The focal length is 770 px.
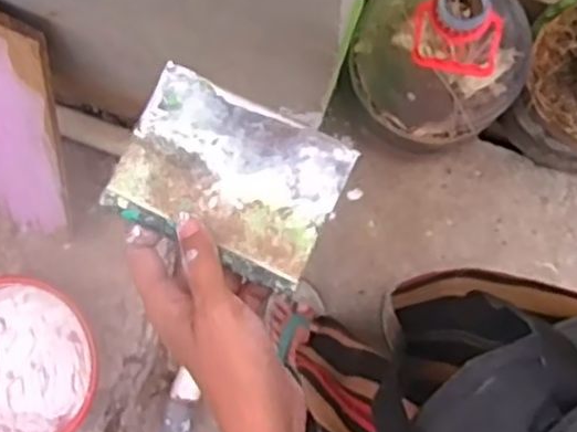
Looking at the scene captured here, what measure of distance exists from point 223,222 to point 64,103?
757mm

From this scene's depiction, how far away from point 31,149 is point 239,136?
1.875ft

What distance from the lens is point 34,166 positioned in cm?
96.1

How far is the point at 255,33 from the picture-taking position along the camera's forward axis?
0.570 m

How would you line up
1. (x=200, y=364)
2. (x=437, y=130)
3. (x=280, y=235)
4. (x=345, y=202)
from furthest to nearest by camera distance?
(x=345, y=202), (x=437, y=130), (x=280, y=235), (x=200, y=364)

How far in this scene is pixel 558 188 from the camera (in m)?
1.278

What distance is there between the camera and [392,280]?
4.165 feet

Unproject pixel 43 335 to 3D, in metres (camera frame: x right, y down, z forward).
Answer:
(-0.364, 0.175, 1.150)

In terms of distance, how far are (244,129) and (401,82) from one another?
0.665m

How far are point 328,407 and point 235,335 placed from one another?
0.336 metres

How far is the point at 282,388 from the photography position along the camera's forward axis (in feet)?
1.279

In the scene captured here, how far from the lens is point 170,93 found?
0.419m

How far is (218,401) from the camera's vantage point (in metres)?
0.382

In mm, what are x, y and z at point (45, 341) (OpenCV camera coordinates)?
(-360, 185, 1149)

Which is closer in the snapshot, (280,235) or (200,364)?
(200,364)

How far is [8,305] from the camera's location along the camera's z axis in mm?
1135

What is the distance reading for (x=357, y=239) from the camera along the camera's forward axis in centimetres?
127.1

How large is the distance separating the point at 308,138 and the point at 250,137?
1.26 inches

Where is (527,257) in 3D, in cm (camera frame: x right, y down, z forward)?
(37.6, 6.2, 128.5)

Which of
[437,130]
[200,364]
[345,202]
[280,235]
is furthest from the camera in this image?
[345,202]

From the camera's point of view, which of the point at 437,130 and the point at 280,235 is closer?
the point at 280,235

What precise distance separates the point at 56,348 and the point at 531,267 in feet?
2.443
